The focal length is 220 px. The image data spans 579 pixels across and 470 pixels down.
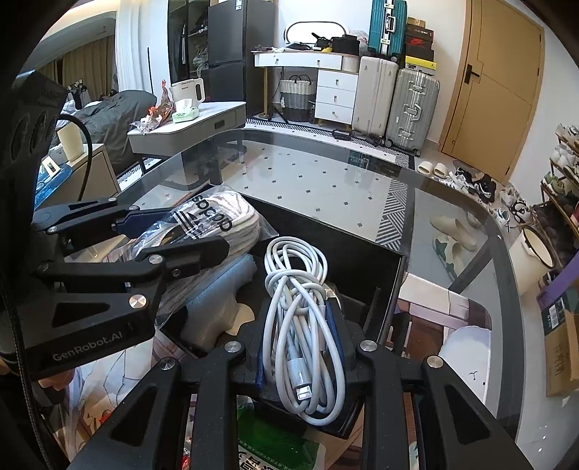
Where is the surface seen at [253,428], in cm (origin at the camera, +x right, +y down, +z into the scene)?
(-2.8, 10.8, 10.0)

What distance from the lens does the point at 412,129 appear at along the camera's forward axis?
55.84 inches

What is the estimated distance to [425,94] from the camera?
116.4 centimetres

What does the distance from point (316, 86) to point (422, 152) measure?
113.3 cm

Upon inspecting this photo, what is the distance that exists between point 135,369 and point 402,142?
1988mm

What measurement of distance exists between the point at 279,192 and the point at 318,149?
177mm

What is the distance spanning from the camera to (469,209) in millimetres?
354

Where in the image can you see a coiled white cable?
(297, 275)

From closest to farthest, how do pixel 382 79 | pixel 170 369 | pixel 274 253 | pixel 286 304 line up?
pixel 170 369, pixel 286 304, pixel 274 253, pixel 382 79

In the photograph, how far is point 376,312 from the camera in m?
0.139

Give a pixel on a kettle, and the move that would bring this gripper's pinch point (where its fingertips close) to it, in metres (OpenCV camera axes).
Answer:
(188, 90), offset (-0.632, -0.939, 0.763)

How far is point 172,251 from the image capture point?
0.098 metres

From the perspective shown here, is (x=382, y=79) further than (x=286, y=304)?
Yes

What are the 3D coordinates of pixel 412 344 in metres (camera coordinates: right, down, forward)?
(0.100, 0.084, 0.169)

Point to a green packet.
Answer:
[275,448]

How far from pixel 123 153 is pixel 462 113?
298.5 centimetres

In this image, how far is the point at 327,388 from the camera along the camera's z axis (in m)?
0.074

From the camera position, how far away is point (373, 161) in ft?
1.381

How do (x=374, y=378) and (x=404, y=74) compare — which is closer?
(x=374, y=378)

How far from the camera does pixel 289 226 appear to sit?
16.8 centimetres
